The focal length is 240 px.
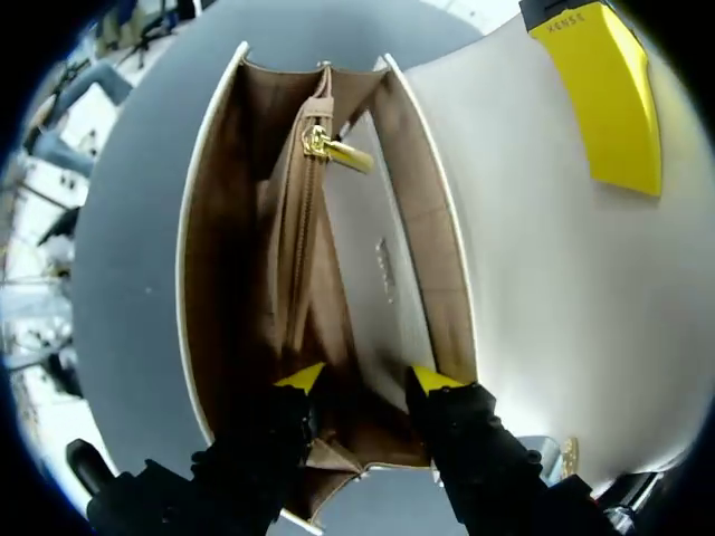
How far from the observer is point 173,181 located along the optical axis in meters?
0.14

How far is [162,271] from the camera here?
13.2 cm

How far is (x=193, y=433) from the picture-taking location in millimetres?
127

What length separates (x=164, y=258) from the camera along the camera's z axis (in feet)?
0.44

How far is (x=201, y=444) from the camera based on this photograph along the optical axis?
12.7cm

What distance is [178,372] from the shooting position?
130 mm

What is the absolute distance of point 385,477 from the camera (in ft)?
0.57

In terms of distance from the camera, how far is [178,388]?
0.422 feet

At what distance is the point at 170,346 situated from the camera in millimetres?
130
